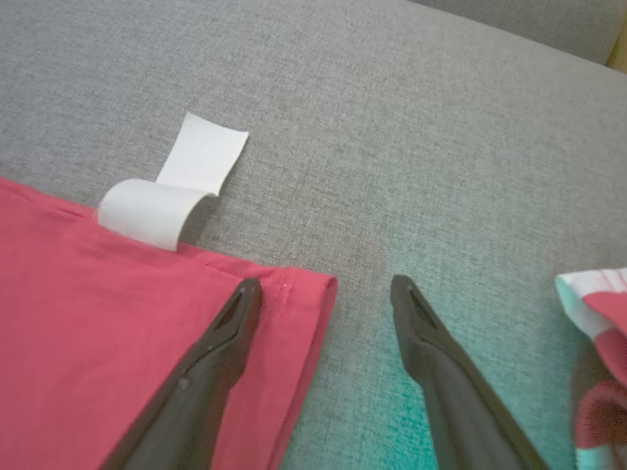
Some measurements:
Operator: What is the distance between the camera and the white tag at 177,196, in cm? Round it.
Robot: The distance between the lens and the white tag at 177,196 is 11 cm.
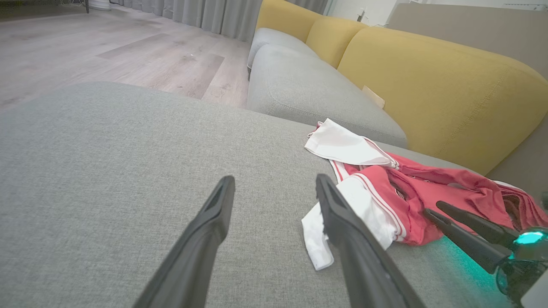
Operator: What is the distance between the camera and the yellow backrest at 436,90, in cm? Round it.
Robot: The distance between the lens and the yellow backrest at 436,90 is 73 cm.
